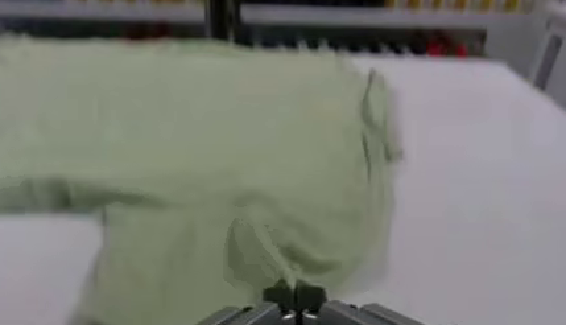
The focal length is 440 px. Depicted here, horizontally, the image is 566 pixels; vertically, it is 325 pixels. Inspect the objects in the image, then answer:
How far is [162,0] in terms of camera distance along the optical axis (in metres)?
1.392

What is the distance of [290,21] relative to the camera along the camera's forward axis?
135.1 centimetres

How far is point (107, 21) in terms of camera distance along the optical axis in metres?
1.389

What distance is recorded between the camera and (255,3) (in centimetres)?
134.4

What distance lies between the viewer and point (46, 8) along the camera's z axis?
52.69 inches

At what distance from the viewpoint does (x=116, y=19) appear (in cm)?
136.3
